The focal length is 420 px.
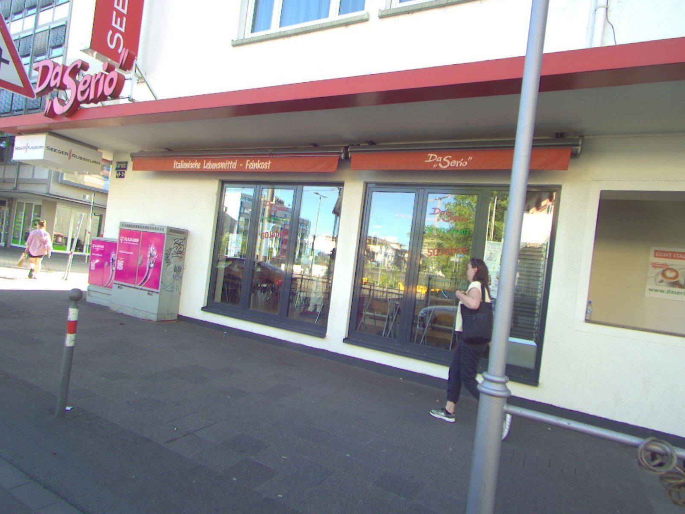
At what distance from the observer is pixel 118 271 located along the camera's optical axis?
8.22 m

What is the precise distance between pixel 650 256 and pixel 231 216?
7072mm

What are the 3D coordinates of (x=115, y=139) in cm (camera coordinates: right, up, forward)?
(-451, 223, 826)

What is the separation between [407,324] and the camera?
6026 mm

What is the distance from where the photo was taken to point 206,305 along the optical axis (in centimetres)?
787

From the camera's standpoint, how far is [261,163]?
22.8ft

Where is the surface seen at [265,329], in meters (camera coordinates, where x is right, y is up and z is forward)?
(-1.32, -1.19, 7.12)

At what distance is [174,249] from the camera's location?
25.7 ft

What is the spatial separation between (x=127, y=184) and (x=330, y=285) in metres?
5.06

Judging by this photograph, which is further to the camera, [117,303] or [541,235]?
[117,303]

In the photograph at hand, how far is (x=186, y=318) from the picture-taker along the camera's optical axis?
799 centimetres

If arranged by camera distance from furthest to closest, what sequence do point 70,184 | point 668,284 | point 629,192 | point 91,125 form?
point 70,184 → point 91,125 → point 668,284 → point 629,192

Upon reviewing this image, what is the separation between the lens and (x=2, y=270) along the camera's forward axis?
1387 cm

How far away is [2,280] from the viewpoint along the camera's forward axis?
11.2 m

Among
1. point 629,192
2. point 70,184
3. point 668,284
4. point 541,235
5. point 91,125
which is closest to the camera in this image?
point 629,192

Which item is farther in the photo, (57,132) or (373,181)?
(57,132)

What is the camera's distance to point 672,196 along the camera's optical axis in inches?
196

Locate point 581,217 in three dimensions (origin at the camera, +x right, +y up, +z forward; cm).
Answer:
(286, 46, 519)

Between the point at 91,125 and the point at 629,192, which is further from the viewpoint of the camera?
the point at 91,125

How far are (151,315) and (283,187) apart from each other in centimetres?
338

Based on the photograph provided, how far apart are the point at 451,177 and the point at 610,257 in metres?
2.99

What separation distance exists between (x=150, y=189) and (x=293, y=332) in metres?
4.54

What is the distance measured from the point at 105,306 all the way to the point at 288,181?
4840mm
